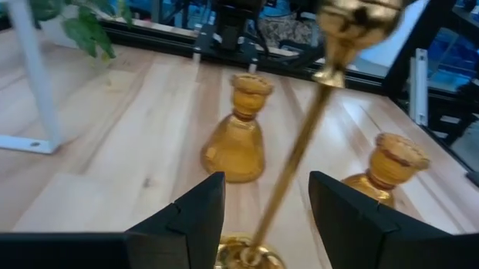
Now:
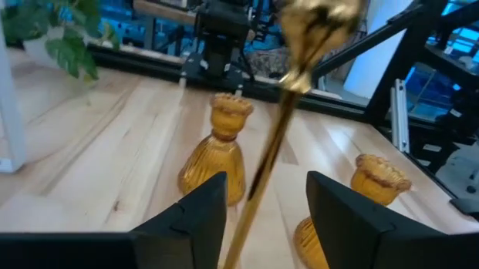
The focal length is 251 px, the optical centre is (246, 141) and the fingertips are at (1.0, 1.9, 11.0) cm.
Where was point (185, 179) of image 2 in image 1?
[208, 157]
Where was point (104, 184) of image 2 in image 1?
[133, 162]
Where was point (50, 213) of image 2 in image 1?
[89, 191]
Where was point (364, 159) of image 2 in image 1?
[384, 139]
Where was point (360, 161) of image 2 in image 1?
[380, 140]
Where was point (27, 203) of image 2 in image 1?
[68, 182]
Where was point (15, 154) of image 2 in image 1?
[50, 135]
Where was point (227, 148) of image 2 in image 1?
[248, 126]
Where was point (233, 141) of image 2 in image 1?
[253, 120]
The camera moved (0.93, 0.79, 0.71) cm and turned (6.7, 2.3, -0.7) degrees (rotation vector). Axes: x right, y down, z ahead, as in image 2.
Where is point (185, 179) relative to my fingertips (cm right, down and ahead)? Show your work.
Match in image 1: (208, 157)
Lens distortion: small
Without the rotation = (208, 157) rotated by (-6.7, -2.3, 0.7) degrees = (197, 187)
Parallax in x = 197 - 185 = 12 px
Pixels from centre = 197 - 246 = -49 px
Depth = (focal length × move right - pixels from centre × move ahead) / parallax = (251 × 0.93 - (-49) × 0.71) / 12 = (233.43 - (-34.79)) / 12 = 268.22 / 12 = 22.4 cm
Right of the camera = (x - centre x) × depth / focal length = (185 - 246) × 22.4 / 251 = -5.4 cm
Down from the camera = (y - centre y) × depth / focal length = (179 - 141) × 22.4 / 251 = 3.4 cm
Offset = (right, down, depth) - fingertips = (-5.4, 3.4, 22.4) - (1.0, 1.9, 11.0) = (-6.4, 1.5, 11.4) cm
Between the fingers? no
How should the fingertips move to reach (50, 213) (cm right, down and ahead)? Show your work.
Match in image 1: (89, 191)
Lens distortion: small
Without the rotation = (89, 191) rotated by (-6.7, -2.3, 0.7) degrees = (69, 222)
Parallax in x = 69 - 50 = 19 px
Pixels from centre = 69 - 246 = -177 px
Depth = (focal length × move right - pixels from centre × move ahead) / parallax = (251 × 0.93 - (-177) × 0.71) / 19 = (233.43 - (-125.67)) / 19 = 359.1 / 19 = 18.9 cm
Right of the camera ≈ -15.0 cm
Down from the camera ≈ 5.6 cm
Offset = (right, down, depth) - fingertips = (-15.0, 5.6, 18.9) - (1.0, 1.9, 11.0) = (-16.0, 3.7, 7.9) cm
Between the fingers? no
